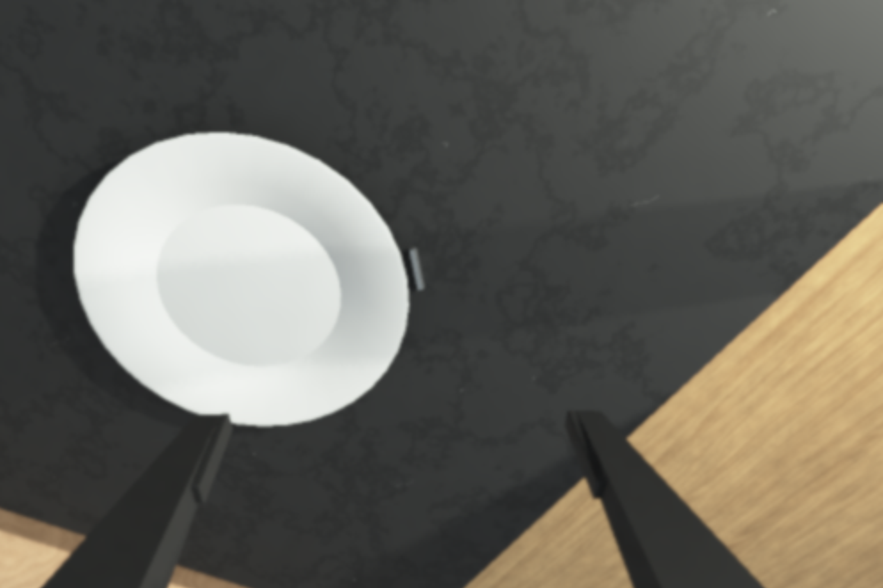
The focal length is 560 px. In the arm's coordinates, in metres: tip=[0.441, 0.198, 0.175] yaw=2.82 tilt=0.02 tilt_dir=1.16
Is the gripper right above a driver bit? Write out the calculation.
Driver bit: pixel (416, 269)
Going straight down, the gripper lands at: (397, 168)
Gap right in the image ≈ 0.013 m
Gap up in the image ≈ -0.071 m
Image right, in the arm's axes = (cos(yaw), sin(yaw)) = (cos(2.82), sin(2.82)) = (-0.949, 0.316)
Image up, in the arm's axes = (-sin(yaw), cos(yaw)) = (-0.316, -0.949)
Move = gap right × image right + gap up × image up = 0.013 × (-0.949, 0.316) + (-0.071) × (-0.316, -0.949) = (0.010, 0.071) m
New position = tip + move = (0.441, 0.198) + (0.010, 0.071) = (0.451, 0.269) m
Length of the move = √(0.010² + 0.071²) = 0.072 m
Lined up (within 0.02 m)? 0.072 ≥ 0.02, so no
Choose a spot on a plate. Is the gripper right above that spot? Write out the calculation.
Plate: pixel (240, 279)
Going straight down, the gripper lands at: (397, 168)
Gap right in the image ≈ -0.115 m
Gap up in the image ≈ -0.077 m
Image right, in the arm's axes = (cos(yaw), sin(yaw)) = (cos(2.82), sin(2.82)) = (-0.949, 0.316)
Image up, in the arm's axes = (-sin(yaw), cos(yaw)) = (-0.316, -0.949)
Move = gap right × image right + gap up × image up = -0.115 × (-0.949, 0.316) + (-0.077) × (-0.316, -0.949) = (0.133, 0.037) m
New position = tip + move = (0.441, 0.198) + (0.133, 0.037) = (0.574, 0.235) m
Length of the move = √(0.133² + 0.037²) = 0.138 m
Lined up (within 0.02 m)? 0.138 ≥ 0.02, so no
